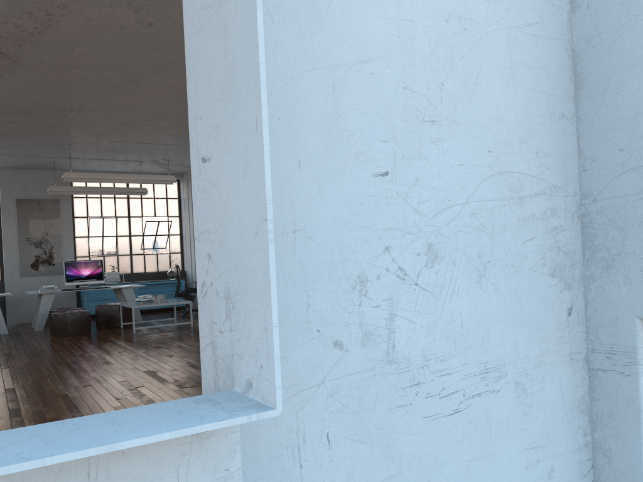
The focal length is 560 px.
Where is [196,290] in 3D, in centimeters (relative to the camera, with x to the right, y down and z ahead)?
(-257, 71, 1143)

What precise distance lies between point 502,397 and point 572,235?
609mm

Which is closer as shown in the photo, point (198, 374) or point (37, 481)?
point (37, 481)

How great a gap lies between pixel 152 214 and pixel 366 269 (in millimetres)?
12838

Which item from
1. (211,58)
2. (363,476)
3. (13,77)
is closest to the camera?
(211,58)

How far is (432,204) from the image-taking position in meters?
1.53

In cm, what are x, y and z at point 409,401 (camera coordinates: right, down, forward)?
(23, 39, 148)

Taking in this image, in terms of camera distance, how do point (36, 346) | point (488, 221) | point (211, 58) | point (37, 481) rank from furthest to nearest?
1. point (36, 346)
2. point (488, 221)
3. point (211, 58)
4. point (37, 481)

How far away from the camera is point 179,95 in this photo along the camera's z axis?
23.4 ft

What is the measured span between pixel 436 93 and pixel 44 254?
12.1 metres

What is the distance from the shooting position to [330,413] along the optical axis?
1.35m

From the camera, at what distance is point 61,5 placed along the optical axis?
4.53 m

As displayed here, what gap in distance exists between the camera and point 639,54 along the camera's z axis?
1694 mm

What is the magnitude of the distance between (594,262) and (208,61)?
1422mm

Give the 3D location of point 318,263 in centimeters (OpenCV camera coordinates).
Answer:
(-1, 2, 134)

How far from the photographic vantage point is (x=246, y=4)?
0.92m

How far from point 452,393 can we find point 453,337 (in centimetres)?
16

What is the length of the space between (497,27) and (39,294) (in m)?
10.2

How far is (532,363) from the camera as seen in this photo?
1.74 metres

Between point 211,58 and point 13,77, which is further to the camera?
point 13,77

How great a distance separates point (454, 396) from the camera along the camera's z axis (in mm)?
1562

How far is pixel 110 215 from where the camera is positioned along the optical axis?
42.6 feet

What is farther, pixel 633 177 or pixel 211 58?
pixel 633 177
